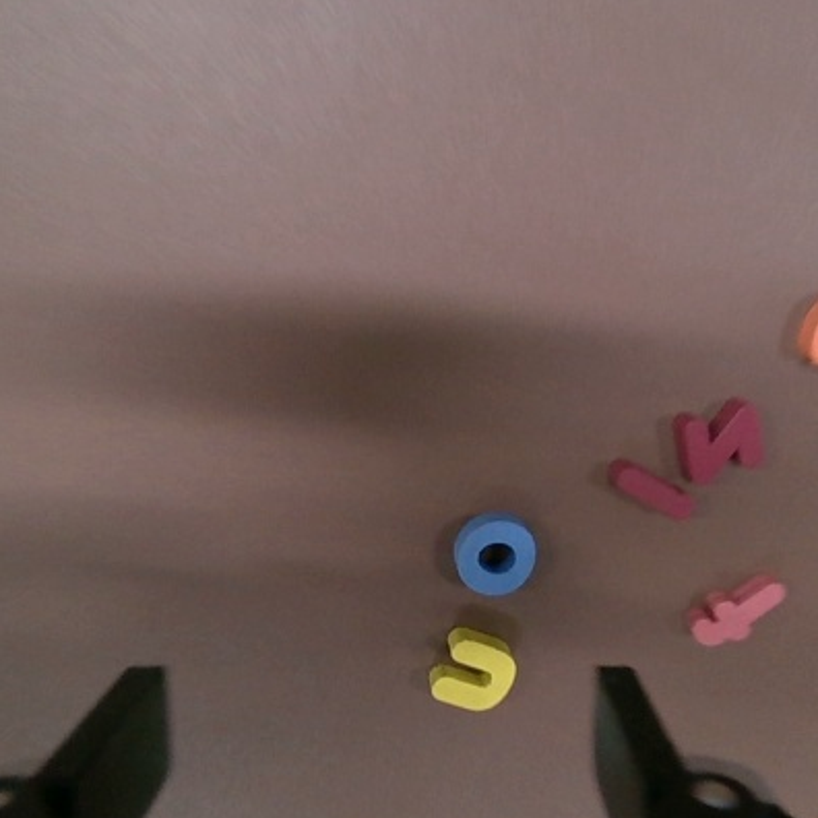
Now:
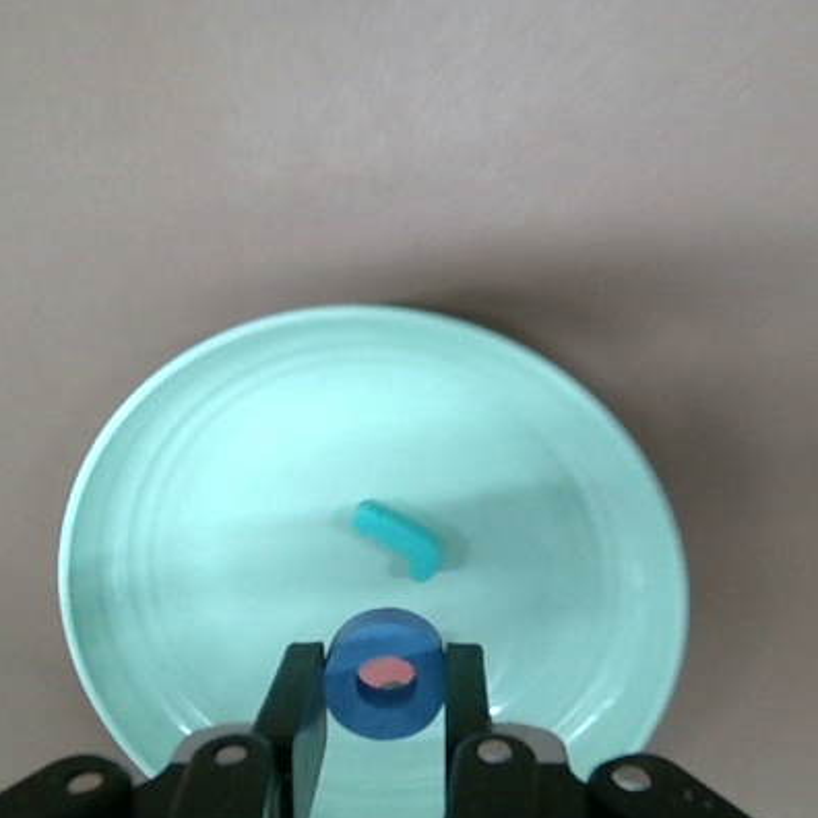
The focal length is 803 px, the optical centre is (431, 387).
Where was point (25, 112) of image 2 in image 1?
out of view
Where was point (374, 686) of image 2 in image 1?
moved
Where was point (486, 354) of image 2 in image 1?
out of view
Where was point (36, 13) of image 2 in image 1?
out of view
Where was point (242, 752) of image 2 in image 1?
on the gripper
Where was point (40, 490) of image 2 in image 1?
out of view
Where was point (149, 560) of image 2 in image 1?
out of view
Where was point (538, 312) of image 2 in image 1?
out of view
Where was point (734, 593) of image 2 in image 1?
out of view
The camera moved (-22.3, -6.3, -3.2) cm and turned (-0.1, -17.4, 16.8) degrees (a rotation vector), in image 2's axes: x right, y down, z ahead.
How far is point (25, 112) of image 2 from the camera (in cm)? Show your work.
Match in image 1: out of view, so can't triangulate
Estimated depth ≈ 24.1 cm
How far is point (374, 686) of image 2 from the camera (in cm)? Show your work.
Match in image 1: it moved, so can't triangulate
Estimated depth ≈ 15.6 cm
